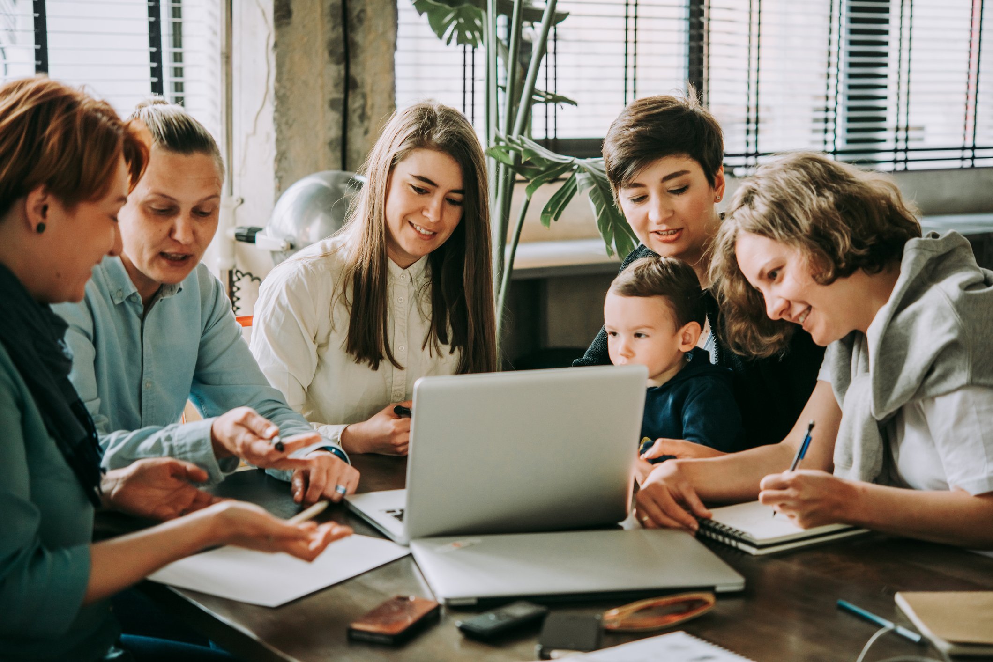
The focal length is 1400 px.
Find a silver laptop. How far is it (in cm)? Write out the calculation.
Pixel: (571, 566)
Opposite edges: (419, 566), (744, 577)
Span in the image = sqrt((744 - 419)^2 + (577 - 566)^2) = 325 px
Actual span ≈ 38.3 cm
Distance = focal length * actual span / span in the image = 1400 * 38.3 / 325 = 165.0 cm
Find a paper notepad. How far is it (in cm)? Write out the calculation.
Pixel: (277, 571)
Opposite edges: (150, 578), (408, 553)
Span in the image = sqrt((408 - 150)^2 + (578 - 553)^2) = 259 px
Actual span ≈ 30.7 cm
Distance = focal length * actual span / span in the image = 1400 * 30.7 / 259 = 165.9 cm
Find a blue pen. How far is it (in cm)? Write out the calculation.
Pixel: (800, 452)
Opposite edges: (772, 516), (812, 421)
Span in the image = sqrt((812 - 772)^2 + (516 - 421)^2) = 103 px
Actual span ≈ 13.4 cm
Distance = focal length * actual span / span in the image = 1400 * 13.4 / 103 = 182.1 cm
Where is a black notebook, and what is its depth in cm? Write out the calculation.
Pixel: (765, 529)
Opposite edges: (700, 523), (867, 531)
Span in the image = sqrt((867 - 700)^2 + (531 - 523)^2) = 167 px
Actual span ≈ 21.3 cm
Distance = focal length * actual span / span in the image = 1400 * 21.3 / 167 = 178.6 cm
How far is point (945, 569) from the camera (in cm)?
169.6
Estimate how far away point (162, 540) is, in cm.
152.9
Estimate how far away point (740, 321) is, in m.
2.184
